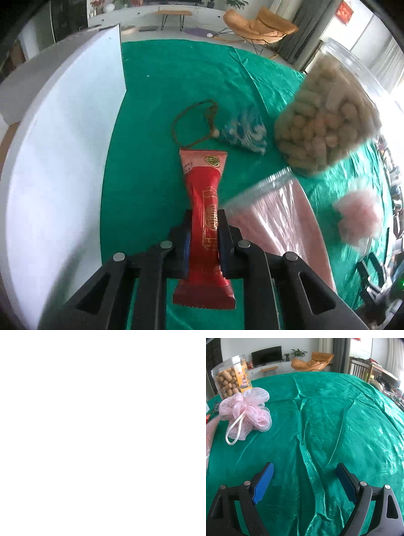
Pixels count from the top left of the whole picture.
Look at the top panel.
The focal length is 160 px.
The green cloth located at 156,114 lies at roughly 17.7 cm from the camera.
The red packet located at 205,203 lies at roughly 10.9 cm from the camera.
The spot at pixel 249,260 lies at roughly 6.4 cm from the camera.
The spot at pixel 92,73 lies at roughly 8.7 cm from the camera.
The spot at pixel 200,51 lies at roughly 26.2 cm from the camera.
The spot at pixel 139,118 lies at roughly 17.1 cm from the camera.
